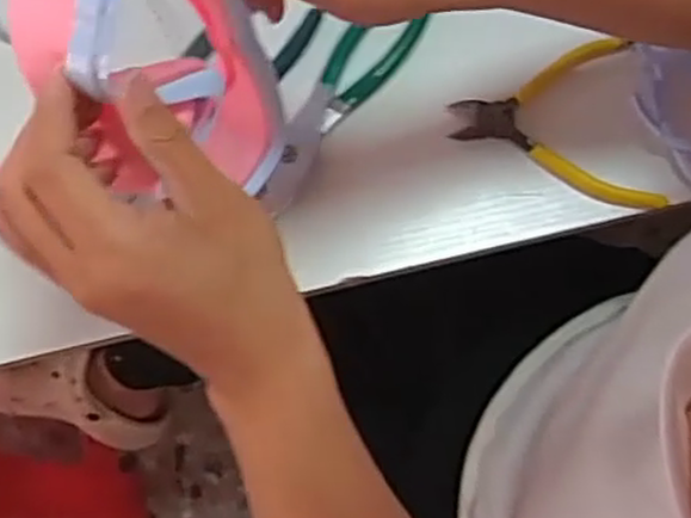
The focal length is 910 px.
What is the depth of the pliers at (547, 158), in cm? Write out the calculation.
Edges: (449, 107), (670, 202)
Physical size across the view: about 13.9 cm
Size in the image = sqrt((670 - 449)^2 + (202 - 107)^2) = 241 px
Distance from the camera = focal length * physical size / size in the image = 910 * 13.9 / 241 = 52.5 cm
